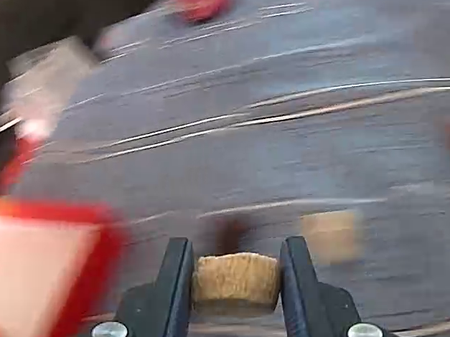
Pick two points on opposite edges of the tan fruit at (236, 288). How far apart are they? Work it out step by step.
Actual size ~ 1.6 cm
Edges: (235, 253), (237, 313)
Apparent size = sqrt((237 - 235)**2 + (313 - 253)**2) = 60 px
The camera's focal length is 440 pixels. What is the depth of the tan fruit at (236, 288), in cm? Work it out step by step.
Depth = focal length * actual size / apparent size = 440 * 1.6 / 60 = 11.7 cm
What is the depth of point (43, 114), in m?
0.78
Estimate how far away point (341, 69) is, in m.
0.29
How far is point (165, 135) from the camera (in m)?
0.33
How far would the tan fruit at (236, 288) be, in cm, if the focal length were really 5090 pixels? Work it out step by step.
Depth = focal length * actual size / apparent size = 5090 * 1.6 / 60 = 135.7 cm
